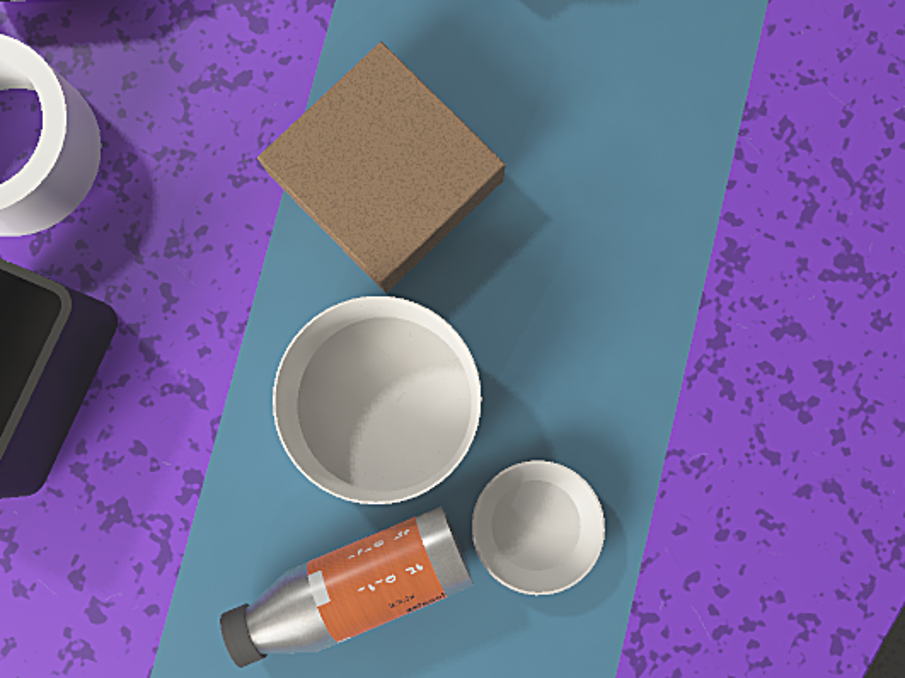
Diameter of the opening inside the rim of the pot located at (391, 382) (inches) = 4
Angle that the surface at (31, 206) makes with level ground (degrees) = 90
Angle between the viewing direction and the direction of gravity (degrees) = 7
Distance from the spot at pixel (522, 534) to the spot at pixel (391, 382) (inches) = 4
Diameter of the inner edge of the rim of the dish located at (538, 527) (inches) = 3
